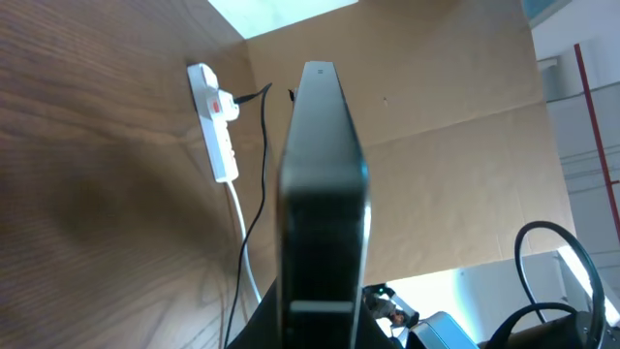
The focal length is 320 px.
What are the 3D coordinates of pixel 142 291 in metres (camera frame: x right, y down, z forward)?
(-0.174, 0.119, 0.320)

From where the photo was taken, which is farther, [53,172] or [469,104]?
[469,104]

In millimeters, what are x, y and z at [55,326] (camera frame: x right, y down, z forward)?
(-189, 110, 228)

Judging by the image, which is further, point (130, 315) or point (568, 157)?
point (568, 157)

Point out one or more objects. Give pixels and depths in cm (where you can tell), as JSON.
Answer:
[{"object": "cardboard wall", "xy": [437, 145], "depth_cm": 90.7}, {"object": "phone", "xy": [323, 184]}]

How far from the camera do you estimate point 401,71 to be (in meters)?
0.914

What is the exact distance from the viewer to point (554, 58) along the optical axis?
3.342m

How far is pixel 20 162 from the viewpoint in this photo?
9.09 inches

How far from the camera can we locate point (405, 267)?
934 millimetres

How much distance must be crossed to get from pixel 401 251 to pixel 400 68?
0.538 metres

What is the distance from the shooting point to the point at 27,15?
26.5cm

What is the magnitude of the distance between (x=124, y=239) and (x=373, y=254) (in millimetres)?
759

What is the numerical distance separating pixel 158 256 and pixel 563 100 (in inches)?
160.16

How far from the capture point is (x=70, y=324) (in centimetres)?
23.9

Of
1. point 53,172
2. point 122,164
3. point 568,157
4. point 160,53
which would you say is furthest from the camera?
point 568,157

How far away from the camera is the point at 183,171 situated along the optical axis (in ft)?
1.478

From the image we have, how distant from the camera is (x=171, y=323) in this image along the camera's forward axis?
351 mm

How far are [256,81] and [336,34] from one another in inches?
11.09
